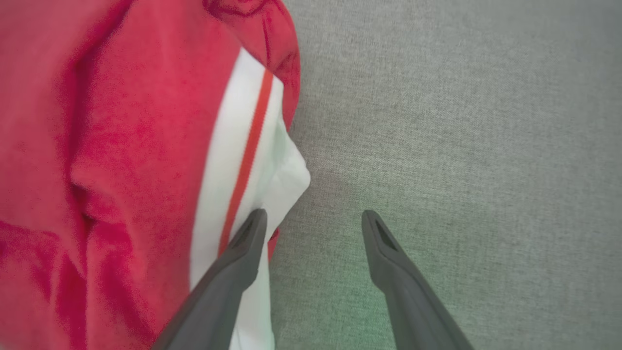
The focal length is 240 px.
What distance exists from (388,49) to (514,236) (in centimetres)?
14.0

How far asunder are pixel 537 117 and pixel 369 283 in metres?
0.154

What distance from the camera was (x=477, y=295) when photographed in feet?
0.424

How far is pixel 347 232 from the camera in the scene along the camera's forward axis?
13.5cm

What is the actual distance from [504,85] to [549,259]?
112 millimetres

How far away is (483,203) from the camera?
0.455 feet

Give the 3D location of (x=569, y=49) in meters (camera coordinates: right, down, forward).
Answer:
(0.199, -0.096, 0.172)

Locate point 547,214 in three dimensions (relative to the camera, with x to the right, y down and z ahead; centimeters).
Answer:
(14.2, 2.4, 13.9)

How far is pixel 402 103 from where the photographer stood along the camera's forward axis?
0.496 feet

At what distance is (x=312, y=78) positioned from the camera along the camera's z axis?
15.4 centimetres

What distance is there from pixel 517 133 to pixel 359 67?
109 mm

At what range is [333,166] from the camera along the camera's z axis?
5.57 inches

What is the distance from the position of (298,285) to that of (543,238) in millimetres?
145

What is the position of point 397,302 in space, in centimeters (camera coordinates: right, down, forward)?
(2.6, 3.8, 7.1)

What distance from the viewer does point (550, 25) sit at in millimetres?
178

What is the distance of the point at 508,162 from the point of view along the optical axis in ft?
0.475

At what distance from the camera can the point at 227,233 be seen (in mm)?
92
